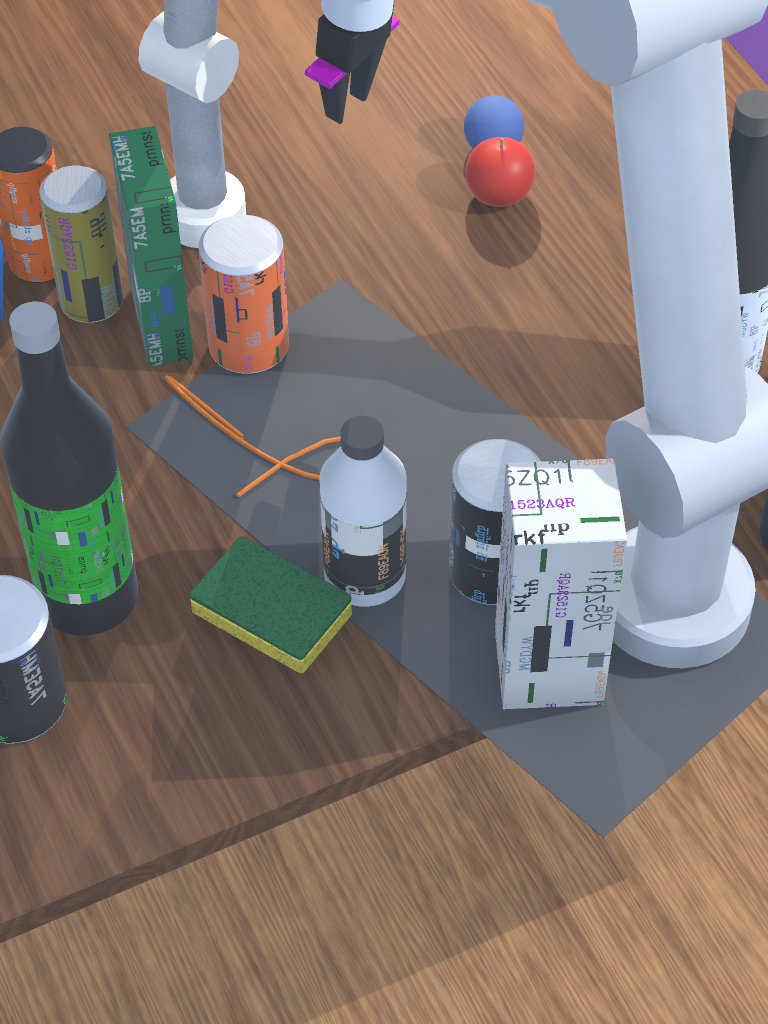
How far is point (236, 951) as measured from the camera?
2173mm

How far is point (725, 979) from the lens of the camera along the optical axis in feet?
7.06

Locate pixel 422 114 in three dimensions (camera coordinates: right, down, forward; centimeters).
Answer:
(3.5, -36.1, 190.4)

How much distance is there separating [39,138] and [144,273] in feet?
0.52

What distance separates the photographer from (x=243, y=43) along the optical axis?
1966 millimetres

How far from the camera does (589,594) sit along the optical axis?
1.40m

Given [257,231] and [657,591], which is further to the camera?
[257,231]

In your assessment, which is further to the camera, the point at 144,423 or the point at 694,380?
the point at 144,423

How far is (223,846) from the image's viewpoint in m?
1.47

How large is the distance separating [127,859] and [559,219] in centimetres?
70.3

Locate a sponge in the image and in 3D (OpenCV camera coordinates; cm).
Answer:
(271,604), at (-8.2, 6.8, 153.9)

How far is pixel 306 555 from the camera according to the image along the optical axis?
1597 mm

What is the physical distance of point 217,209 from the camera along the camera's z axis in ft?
5.84

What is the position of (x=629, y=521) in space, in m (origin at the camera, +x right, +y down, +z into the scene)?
(0.189, 0.007, 1.616)

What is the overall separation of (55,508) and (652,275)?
1.430 feet

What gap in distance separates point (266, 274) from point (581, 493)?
372 millimetres

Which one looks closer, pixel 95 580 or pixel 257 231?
pixel 95 580

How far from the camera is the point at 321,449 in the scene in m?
1.66
